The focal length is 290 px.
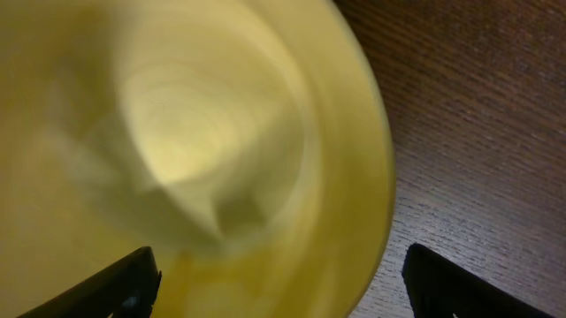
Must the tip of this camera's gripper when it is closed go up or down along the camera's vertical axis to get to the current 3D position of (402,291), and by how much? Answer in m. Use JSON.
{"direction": "down", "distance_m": 0.025}

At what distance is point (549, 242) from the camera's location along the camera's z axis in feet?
0.37

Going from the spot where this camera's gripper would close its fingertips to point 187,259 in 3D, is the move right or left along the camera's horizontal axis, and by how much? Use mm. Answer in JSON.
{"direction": "left", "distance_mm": 38}

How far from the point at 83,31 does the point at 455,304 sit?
132 mm

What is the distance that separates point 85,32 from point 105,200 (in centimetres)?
6.0

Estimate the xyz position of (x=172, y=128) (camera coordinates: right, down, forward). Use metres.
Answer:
(-0.040, -0.011, 0.102)

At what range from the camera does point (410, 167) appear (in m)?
0.10

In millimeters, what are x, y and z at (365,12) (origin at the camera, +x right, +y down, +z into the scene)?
(25, -45, 87)

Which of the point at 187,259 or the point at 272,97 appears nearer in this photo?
the point at 272,97

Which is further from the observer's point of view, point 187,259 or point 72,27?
point 187,259

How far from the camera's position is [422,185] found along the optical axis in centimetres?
10.6

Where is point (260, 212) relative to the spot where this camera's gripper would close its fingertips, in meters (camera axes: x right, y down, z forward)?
(-0.008, -0.014, 0.015)

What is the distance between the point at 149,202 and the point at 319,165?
69mm

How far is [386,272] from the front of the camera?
0.400ft

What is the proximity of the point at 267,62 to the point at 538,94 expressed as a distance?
0.290ft

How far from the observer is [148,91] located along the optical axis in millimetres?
97

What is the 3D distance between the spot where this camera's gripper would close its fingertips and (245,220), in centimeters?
2.4

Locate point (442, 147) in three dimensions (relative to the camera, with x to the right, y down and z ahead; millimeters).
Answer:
(56, -4, 101)

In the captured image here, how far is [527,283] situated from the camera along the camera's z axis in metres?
0.12

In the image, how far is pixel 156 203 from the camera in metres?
0.11

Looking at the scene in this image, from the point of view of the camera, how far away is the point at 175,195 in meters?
0.11

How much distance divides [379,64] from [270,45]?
3.6 cm

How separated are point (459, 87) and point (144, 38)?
0.10 metres

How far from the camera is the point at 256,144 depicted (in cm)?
10.1
